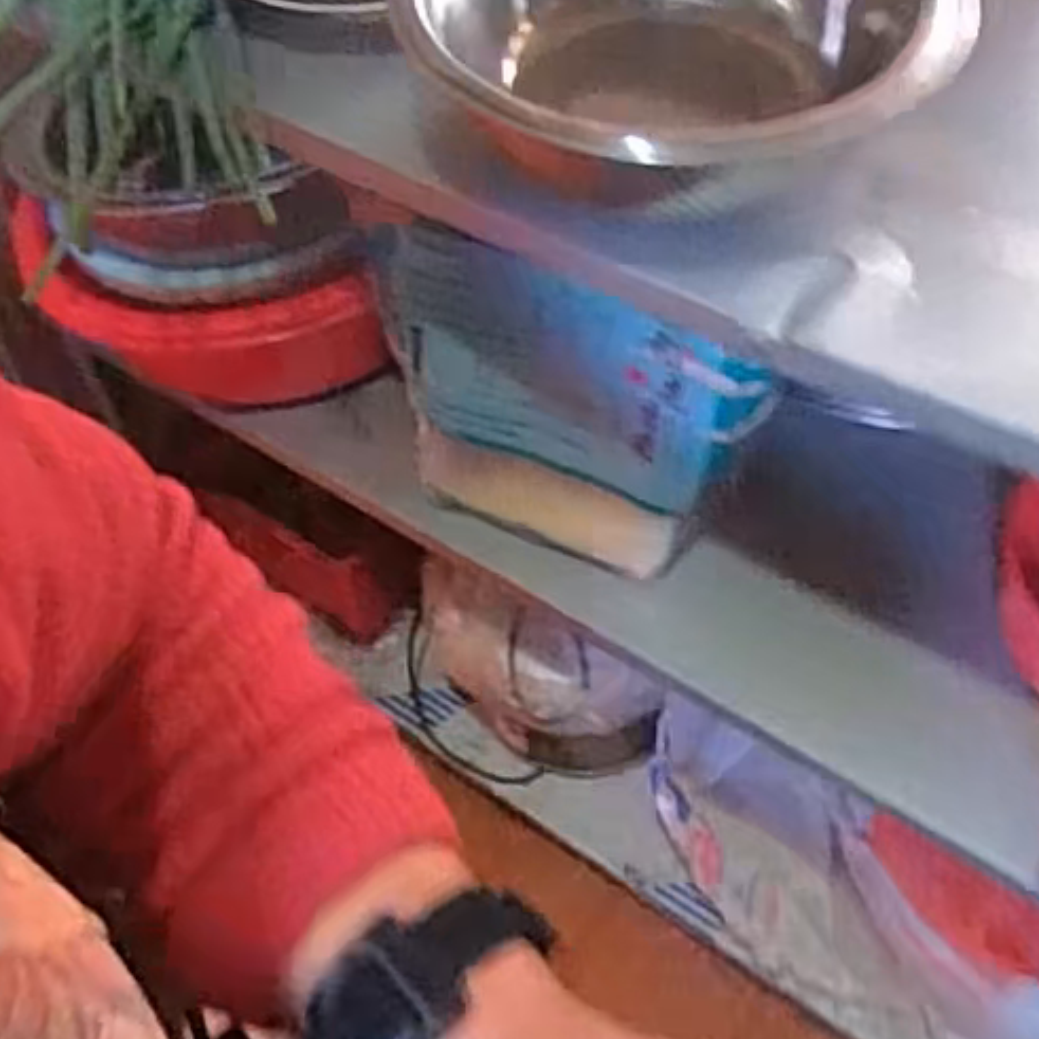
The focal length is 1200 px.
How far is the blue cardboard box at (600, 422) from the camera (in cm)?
81.6
